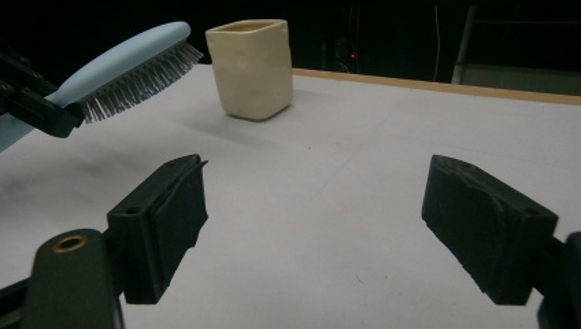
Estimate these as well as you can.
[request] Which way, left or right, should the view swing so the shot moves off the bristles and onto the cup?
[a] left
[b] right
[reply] b
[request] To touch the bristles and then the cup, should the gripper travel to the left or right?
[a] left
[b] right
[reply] b
